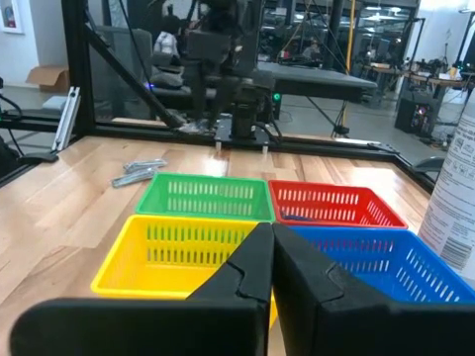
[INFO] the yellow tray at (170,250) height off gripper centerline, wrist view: 135 mm down
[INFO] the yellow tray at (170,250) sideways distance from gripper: 91 mm left
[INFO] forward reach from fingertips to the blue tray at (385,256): 210 mm
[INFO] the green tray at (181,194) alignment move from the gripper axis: 100 mm left; 118 mm down
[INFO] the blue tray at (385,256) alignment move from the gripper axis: 145 mm right; 150 mm down
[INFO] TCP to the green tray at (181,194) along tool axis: 312 mm
